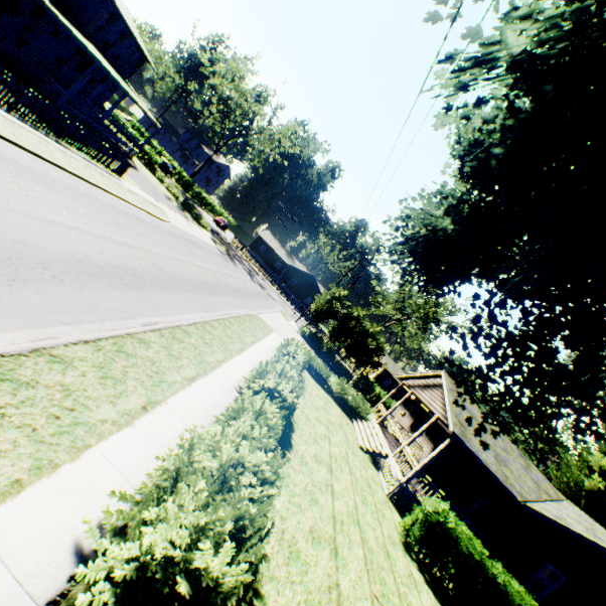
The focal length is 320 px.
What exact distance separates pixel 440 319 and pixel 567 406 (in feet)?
143

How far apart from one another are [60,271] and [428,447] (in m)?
26.4

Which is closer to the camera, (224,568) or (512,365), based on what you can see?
(224,568)

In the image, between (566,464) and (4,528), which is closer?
(4,528)

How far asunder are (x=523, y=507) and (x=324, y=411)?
998cm

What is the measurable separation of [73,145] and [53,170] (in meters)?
5.98

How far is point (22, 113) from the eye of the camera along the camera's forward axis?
1408 centimetres

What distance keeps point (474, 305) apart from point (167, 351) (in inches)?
366

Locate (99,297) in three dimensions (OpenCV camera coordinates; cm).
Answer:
(-535, -15, 832)

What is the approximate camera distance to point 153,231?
1802 cm

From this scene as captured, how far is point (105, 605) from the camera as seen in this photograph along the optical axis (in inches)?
142

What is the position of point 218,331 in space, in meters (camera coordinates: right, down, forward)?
(-3.60, 1.22, 13.66)

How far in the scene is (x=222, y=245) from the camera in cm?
3992

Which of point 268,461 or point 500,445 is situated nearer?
point 268,461

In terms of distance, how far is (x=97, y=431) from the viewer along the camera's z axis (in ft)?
16.7

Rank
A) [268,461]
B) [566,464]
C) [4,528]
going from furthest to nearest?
[566,464], [268,461], [4,528]

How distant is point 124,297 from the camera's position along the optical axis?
942cm

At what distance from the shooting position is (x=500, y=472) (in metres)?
15.4

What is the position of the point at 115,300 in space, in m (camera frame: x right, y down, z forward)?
(-5.25, -0.07, 8.87)

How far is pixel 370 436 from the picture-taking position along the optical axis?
20439 mm

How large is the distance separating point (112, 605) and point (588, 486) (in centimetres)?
3594

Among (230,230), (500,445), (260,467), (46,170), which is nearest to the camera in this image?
(260,467)

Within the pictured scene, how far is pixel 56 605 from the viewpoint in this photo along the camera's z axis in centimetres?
320
